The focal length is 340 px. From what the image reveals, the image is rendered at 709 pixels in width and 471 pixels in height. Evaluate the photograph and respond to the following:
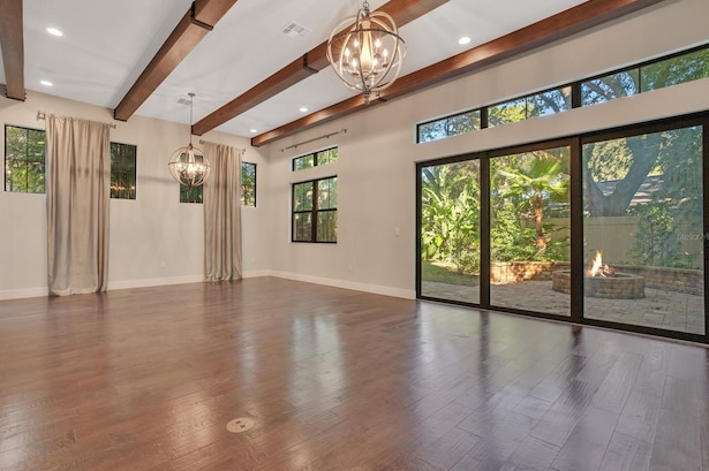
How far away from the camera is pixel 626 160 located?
157 inches

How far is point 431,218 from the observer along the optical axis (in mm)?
5792

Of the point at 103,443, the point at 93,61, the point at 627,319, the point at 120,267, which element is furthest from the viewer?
the point at 120,267

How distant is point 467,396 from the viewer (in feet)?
7.73

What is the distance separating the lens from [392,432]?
6.28ft

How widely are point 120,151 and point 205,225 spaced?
2.26 meters

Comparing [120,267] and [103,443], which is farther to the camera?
[120,267]

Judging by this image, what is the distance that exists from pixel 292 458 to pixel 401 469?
1.76 feet

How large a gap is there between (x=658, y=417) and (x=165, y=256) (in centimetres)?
817

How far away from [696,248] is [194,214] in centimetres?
856

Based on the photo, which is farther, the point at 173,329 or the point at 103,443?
the point at 173,329

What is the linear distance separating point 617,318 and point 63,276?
8605mm

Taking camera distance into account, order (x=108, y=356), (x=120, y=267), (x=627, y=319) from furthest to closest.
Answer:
(x=120, y=267) → (x=627, y=319) → (x=108, y=356)

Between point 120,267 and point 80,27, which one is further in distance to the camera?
point 120,267

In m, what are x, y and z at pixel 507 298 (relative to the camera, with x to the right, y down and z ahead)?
(2.20, 0.91, 4.89)

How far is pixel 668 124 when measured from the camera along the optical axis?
3.71 meters

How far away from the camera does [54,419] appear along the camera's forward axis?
6.53 feet

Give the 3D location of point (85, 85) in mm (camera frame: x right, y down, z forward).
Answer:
(-4570, -2546, 5677)

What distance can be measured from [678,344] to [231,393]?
4250 mm

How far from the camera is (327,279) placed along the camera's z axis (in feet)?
24.8

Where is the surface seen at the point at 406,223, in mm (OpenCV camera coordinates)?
(909, -202, 5981)

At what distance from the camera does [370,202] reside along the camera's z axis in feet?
21.7

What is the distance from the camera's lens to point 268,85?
17.9ft
